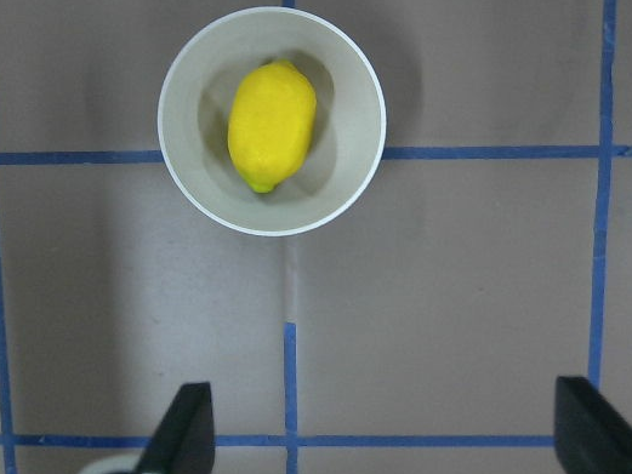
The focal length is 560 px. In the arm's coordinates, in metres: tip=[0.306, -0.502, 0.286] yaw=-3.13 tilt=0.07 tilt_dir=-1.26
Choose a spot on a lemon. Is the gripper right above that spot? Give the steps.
Lemon: at (275, 101)
Where the gripper would land: (362, 244)
Error right in the image ~ -0.058 m
Error up in the image ~ 0.108 m
Image right, in the arm's axes = (cos(yaw), sin(yaw)) = (cos(-3.13), sin(-3.13)) = (-1.000, -0.012)
Image up, in the arm's axes = (-sin(yaw), cos(yaw)) = (0.012, -1.000)
Move = error right * image right + error up * image up = -0.058 * (-1.000, -0.012) + 0.108 * (0.012, -1.000) = (0.059, -0.107) m
Goal = tip + move = (0.306, -0.502) + (0.059, -0.107) = (0.365, -0.609) m
Length of the move = sqrt(0.059**2 + (-0.107)**2) = 0.122 m
Lined up (within 0.02 m)? 0.122 >= 0.02, so no
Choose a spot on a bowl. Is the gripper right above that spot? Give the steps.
Bowl: at (248, 38)
Where the gripper would land: (362, 244)
Error right in the image ~ -0.077 m
Error up in the image ~ 0.153 m
Image right, in the arm's axes = (cos(yaw), sin(yaw)) = (cos(-3.13), sin(-3.13)) = (-1.000, -0.012)
Image up, in the arm's axes = (-sin(yaw), cos(yaw)) = (0.012, -1.000)
Move = error right * image right + error up * image up = -0.077 * (-1.000, -0.012) + 0.153 * (0.012, -1.000) = (0.079, -0.152) m
Goal = tip + move = (0.306, -0.502) + (0.079, -0.152) = (0.385, -0.654) m
Length of the move = sqrt(0.079**2 + (-0.152)**2) = 0.171 m
Lined up (within 0.02 m)? 0.171 >= 0.02, so no
